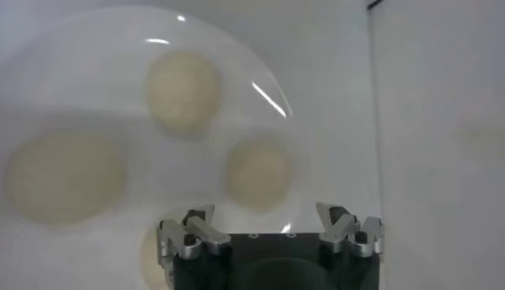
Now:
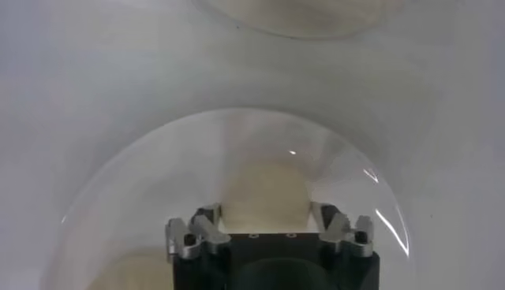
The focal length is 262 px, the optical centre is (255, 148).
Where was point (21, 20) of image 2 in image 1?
out of view
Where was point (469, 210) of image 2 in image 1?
[327, 108]
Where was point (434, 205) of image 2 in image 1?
[305, 104]
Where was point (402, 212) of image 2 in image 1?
[286, 108]
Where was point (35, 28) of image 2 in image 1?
out of view
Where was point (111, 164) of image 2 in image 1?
[30, 52]
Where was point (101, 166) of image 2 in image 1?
[15, 59]
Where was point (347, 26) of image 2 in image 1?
out of view
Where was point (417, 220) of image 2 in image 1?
[297, 114]
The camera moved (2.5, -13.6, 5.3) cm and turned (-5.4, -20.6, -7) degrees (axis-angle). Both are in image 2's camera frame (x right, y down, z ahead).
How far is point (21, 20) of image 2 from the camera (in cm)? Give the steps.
In image 1: out of view, so can't triangulate
Depth by eye ≈ 20.9 cm
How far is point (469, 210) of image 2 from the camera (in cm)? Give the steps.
In image 1: (327, 108)
Lens distortion: small
With the camera's turn undone = (327, 108) rotated by (5.4, 20.6, 7) degrees = (455, 89)
Shift in y = 89 - 210 = -121 px
Pixels from centre = 89 - 148 = -59 px
Depth = (focal length × move down - pixels from centre × move ahead) / shift = (262 × (-13.6) - (-59) × 5.3) / (-121) = (-3563.2 - (-312.7)) / (-121) = -3250.5 / (-121) = 26.9 cm
